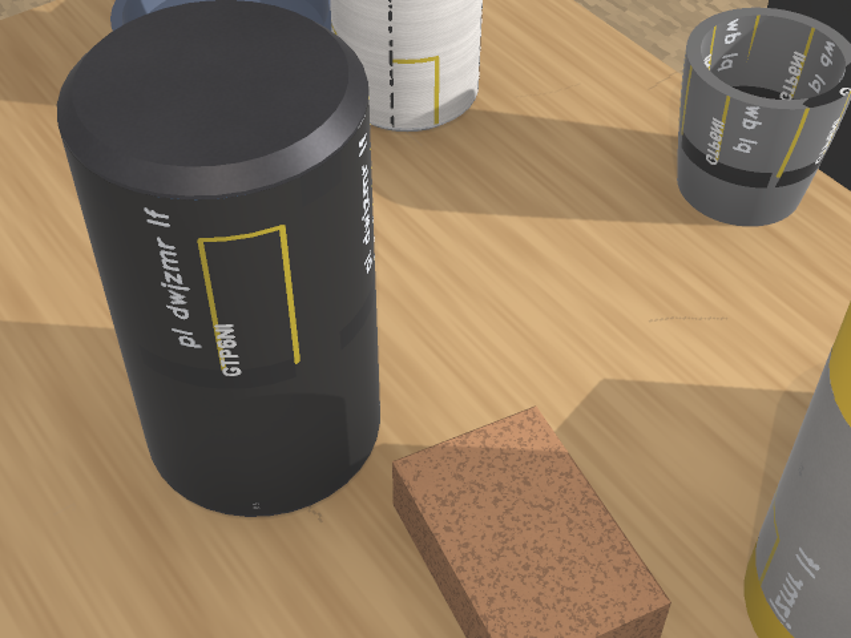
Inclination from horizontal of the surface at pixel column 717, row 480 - 0°
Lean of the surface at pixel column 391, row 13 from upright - 0°
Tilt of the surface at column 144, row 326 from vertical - 0°
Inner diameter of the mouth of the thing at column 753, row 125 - 4.5 centimeters
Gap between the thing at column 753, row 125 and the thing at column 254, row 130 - 12.7 centimeters
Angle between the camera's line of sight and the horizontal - 48°
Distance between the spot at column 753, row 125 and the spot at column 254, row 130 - 18.3 centimeters
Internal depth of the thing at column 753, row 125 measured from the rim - 5.1 centimeters
